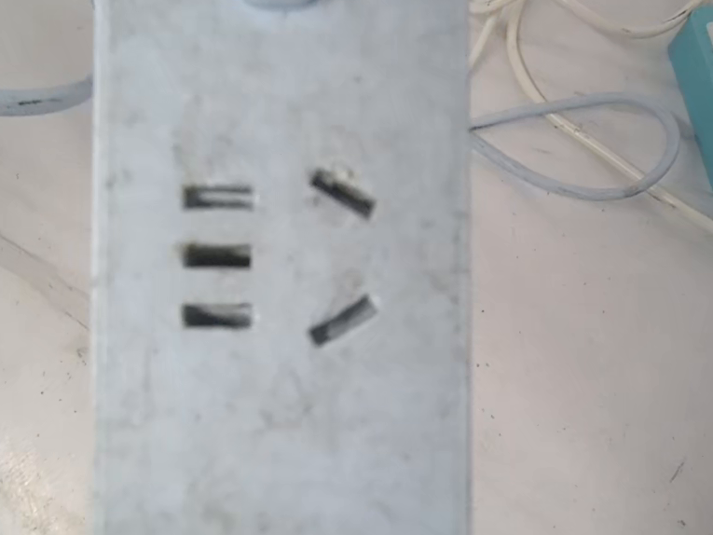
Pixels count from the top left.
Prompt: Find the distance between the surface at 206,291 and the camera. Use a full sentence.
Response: In camera coordinates, the surface at 206,291 has a depth of 7.0 cm.

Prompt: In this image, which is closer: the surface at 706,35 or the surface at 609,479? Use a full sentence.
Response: The surface at 706,35 and the surface at 609,479 differ in depth, and the closer of them is the surface at 609,479.

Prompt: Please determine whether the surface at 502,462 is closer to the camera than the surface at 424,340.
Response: No.

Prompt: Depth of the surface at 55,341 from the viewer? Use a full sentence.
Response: The z-distance from the camera to the surface at 55,341 is 40.7 cm.

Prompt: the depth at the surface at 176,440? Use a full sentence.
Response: From the viewpoint of this photo, the surface at 176,440 is 6.8 cm away.

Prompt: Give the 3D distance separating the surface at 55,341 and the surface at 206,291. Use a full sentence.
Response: A string stretched from the surface at 55,341 to the surface at 206,291 would measure 39.1 cm.

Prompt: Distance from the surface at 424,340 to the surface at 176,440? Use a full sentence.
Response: The distance from the surface at 176,440 to the surface at 424,340 is 3.0 cm.

